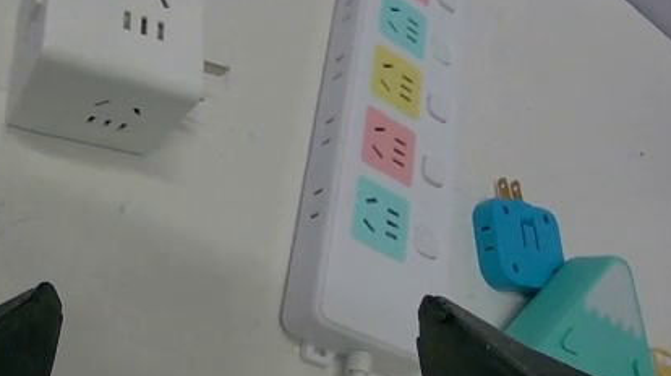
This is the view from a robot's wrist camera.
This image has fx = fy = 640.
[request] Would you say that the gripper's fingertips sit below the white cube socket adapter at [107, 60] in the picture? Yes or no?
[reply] Yes.
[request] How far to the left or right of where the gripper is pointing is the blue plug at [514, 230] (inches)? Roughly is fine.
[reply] right by 6
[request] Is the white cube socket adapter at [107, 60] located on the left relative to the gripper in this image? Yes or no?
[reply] Yes.
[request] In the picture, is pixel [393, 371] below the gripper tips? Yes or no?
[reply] Yes.
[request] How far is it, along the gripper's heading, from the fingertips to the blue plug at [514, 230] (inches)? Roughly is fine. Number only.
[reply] 6
